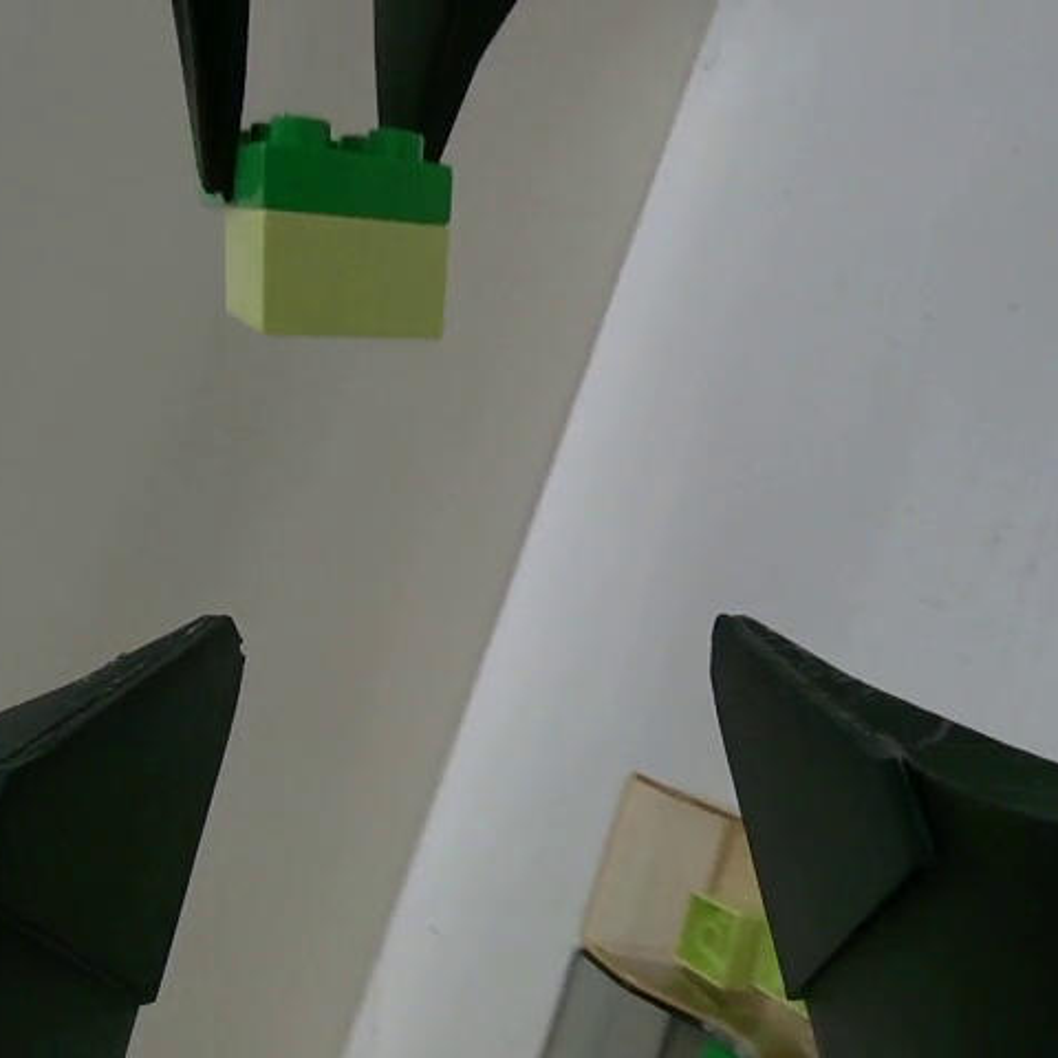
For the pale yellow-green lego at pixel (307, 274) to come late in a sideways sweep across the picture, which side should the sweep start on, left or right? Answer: Right.
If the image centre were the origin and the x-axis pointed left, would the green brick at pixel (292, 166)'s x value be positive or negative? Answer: Positive.
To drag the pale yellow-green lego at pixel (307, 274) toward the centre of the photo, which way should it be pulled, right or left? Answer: Right.
